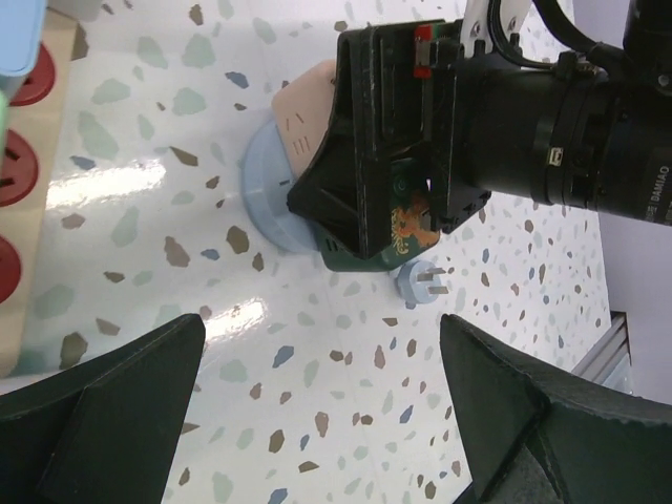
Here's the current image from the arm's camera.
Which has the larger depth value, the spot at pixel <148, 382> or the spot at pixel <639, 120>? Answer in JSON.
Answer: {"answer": "spot at pixel <639, 120>"}
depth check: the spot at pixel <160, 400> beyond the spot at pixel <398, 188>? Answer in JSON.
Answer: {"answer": false}
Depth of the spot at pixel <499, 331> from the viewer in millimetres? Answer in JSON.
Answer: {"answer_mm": 460}
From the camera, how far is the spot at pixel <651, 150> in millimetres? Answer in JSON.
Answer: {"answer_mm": 140}
